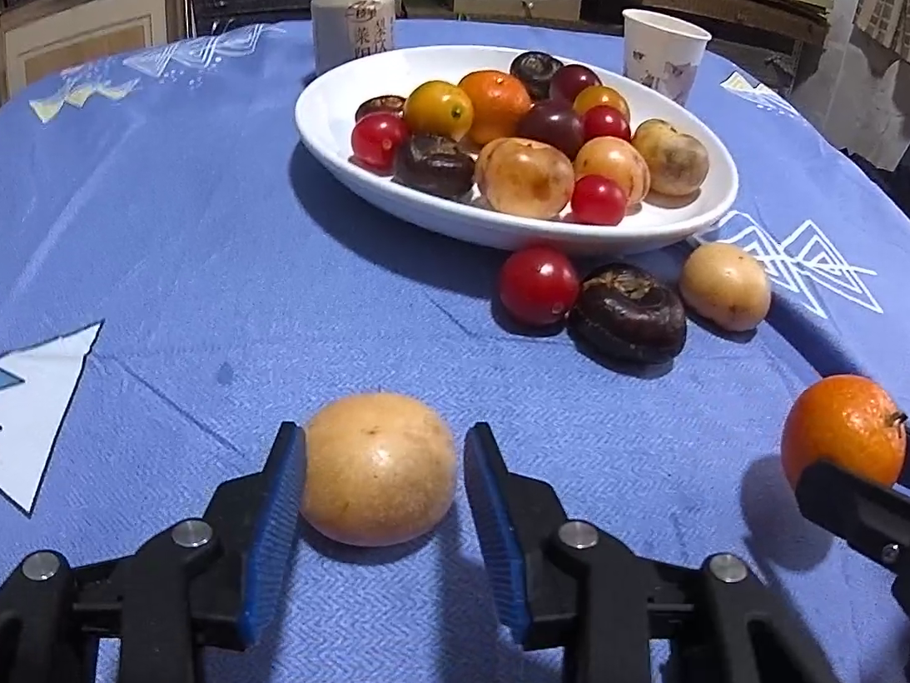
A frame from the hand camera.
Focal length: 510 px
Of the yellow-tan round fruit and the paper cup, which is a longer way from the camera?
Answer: The paper cup, I'd say.
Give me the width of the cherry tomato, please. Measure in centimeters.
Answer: Approximately 3.0 centimetres.
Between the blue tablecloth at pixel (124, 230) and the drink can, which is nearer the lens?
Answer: I'd say the blue tablecloth.
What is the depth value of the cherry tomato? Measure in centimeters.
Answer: About 17.7 centimetres.
